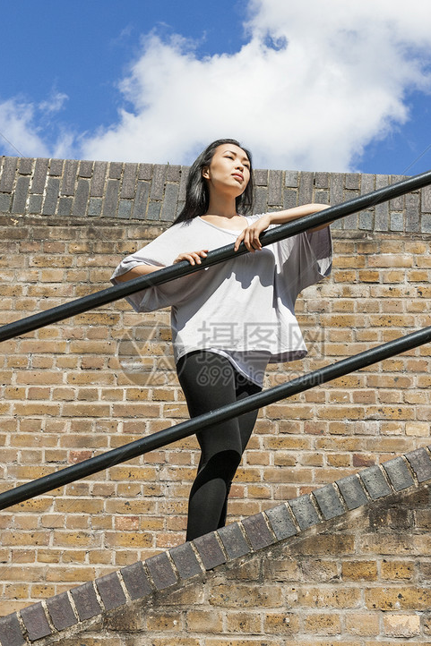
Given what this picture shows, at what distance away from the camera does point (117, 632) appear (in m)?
2.41

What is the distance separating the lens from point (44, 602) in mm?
2441

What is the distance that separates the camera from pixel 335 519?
251 cm

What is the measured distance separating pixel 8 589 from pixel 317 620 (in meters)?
2.48

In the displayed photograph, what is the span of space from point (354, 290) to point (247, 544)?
293 centimetres

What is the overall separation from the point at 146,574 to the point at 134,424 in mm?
2465

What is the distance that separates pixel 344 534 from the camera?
2502mm

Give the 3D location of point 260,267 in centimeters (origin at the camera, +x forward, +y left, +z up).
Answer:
(310, -14, 18)

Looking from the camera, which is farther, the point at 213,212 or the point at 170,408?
the point at 170,408

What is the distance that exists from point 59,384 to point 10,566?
96 centimetres

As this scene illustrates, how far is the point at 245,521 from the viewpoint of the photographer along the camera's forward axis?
2.52 meters

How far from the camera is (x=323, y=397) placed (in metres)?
4.94

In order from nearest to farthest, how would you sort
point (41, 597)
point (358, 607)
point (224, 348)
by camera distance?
point (358, 607) → point (224, 348) → point (41, 597)

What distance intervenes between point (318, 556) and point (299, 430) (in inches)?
93.4

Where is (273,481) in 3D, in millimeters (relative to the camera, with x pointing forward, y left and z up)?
(4740, -289, -789)

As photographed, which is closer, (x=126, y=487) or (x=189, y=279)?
(x=189, y=279)

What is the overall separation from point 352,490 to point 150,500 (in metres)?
2.33

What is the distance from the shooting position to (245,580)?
2461 millimetres

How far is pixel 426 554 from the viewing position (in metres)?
2.48

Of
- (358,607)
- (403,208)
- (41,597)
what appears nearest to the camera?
(358,607)

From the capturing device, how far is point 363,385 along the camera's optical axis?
4.95m

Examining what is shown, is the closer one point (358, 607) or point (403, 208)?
point (358, 607)

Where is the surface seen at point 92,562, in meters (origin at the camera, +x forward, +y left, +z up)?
(4.57, 0.59, -1.15)
